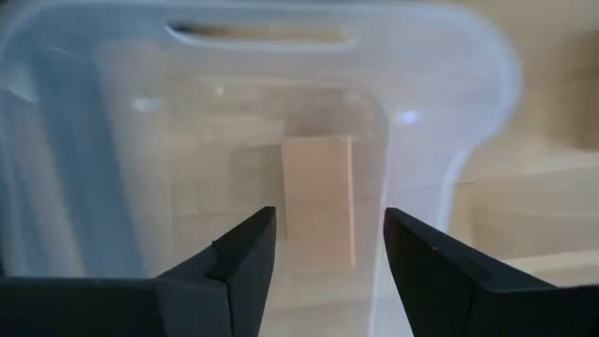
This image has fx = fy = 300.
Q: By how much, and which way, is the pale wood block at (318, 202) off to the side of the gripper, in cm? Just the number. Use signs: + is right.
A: -0.2
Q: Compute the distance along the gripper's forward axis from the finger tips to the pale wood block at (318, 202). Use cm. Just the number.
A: 4.0
